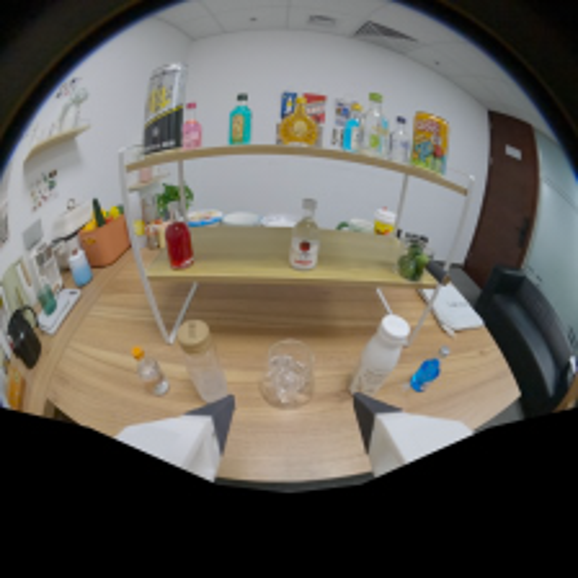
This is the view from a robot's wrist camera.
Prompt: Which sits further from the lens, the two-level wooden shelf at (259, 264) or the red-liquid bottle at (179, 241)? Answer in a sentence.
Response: The two-level wooden shelf is further away.

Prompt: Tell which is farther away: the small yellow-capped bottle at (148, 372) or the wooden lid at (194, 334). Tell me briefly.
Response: the small yellow-capped bottle

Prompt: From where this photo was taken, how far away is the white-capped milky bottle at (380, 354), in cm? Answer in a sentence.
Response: I'd say 24.7 centimetres.

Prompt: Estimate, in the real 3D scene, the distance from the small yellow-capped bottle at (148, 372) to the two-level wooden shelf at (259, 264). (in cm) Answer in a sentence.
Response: I get 23.4 centimetres.

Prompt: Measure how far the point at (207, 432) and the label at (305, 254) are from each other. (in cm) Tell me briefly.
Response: Roughly 25.4 centimetres in a straight line.

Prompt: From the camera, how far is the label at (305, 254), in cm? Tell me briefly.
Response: Roughly 30.2 centimetres.

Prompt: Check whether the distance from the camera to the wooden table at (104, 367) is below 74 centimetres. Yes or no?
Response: yes

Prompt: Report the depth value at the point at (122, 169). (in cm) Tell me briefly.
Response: Depth: 18.8 centimetres.

